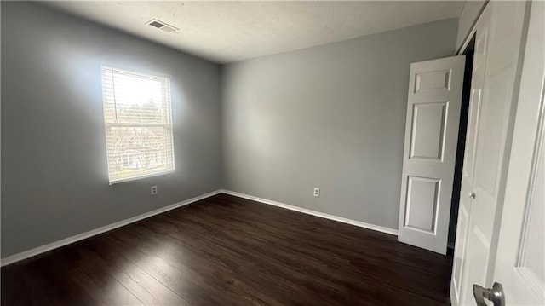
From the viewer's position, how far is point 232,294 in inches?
68.7

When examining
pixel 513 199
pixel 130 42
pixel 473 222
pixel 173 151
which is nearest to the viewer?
pixel 513 199

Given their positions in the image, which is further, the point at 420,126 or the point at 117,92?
the point at 117,92

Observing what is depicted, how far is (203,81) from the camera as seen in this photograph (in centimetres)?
387

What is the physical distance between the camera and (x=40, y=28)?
7.07ft

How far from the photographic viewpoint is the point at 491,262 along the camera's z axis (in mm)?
773

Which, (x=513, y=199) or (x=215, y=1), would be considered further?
(x=215, y=1)

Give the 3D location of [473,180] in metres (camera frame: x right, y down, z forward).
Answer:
(1.14, 0.15, 1.21)

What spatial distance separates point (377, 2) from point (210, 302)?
2.99m

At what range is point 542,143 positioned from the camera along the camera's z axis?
0.45 metres

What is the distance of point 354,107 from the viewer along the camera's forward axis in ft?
9.48

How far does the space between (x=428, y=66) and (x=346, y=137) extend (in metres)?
1.19

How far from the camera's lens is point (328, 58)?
303cm

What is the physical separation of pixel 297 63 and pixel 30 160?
337 centimetres

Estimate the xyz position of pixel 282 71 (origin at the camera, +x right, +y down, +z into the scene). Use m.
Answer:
(0.16, -1.31, 3.45)

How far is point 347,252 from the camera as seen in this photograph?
2.34 m

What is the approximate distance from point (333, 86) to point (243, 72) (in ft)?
5.61

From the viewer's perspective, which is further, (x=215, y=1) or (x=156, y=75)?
(x=156, y=75)

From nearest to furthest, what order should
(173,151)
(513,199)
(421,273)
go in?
(513,199) < (421,273) < (173,151)

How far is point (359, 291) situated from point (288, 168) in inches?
80.3

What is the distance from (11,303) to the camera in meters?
1.61

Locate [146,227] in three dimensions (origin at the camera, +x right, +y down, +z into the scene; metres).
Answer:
(-1.69, 1.00, 2.89)

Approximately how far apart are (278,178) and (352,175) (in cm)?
122
